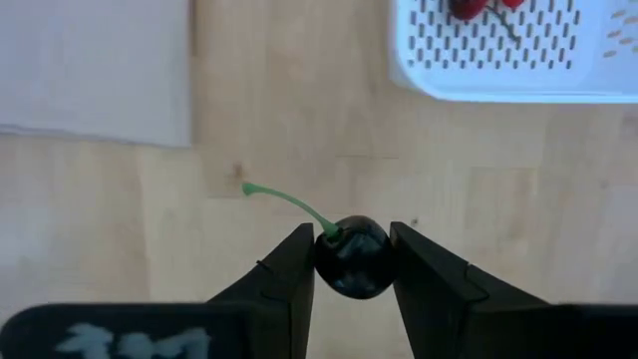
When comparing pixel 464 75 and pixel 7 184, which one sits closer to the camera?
pixel 464 75

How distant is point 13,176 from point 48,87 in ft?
0.24

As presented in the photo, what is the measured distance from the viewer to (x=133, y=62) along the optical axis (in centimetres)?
21.1

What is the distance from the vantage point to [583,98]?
0.419 ft

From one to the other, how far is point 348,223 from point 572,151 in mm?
201

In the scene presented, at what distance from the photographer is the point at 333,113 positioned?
0.22 meters

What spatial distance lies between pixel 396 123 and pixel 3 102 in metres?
0.27

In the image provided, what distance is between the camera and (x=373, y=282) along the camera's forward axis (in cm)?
9.1

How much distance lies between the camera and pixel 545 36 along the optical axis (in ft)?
0.65

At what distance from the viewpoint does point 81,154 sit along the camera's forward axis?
228 millimetres

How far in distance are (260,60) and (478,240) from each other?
0.20 m

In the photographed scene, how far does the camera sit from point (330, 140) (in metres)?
0.22

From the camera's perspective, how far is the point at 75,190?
0.770ft

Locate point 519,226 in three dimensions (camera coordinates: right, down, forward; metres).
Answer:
(0.140, 0.032, 0.225)

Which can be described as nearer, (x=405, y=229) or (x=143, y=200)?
(x=405, y=229)

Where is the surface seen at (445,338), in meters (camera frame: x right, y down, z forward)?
(0.025, 0.032, 0.065)
